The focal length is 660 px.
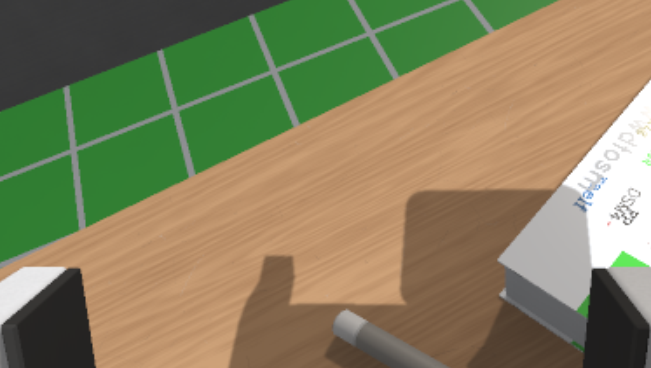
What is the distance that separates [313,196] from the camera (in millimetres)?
286

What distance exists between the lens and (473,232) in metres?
0.256

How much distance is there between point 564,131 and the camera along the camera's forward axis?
0.898 ft

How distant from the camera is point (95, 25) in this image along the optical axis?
0.648 m

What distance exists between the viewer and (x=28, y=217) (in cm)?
32.0

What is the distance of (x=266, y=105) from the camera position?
32.7 centimetres

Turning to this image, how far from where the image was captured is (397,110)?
30.4cm

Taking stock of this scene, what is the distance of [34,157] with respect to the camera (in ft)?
1.128

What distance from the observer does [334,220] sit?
0.905ft
